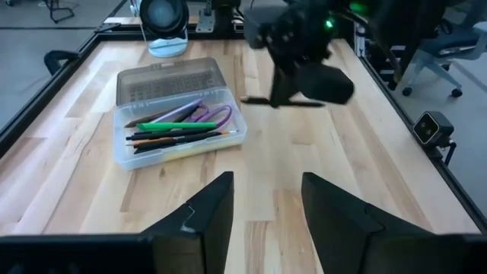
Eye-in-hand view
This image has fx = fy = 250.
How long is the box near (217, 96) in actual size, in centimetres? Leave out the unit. 21.0
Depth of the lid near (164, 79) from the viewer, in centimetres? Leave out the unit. 51.9
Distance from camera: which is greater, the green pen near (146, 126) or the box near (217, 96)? box
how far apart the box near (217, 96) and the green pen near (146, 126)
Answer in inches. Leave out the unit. 5.6
